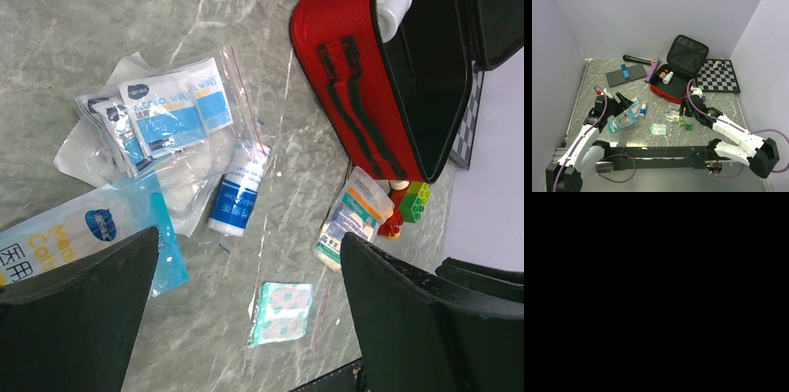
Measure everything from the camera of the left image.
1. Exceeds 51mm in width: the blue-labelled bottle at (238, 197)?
No.
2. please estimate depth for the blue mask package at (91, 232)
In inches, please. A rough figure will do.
About 8in.
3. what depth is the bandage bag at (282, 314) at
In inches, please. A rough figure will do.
About 14in.
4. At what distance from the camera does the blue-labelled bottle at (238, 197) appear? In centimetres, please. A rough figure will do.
About 26cm.
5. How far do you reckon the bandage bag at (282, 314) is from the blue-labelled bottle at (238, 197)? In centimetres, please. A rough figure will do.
About 16cm.
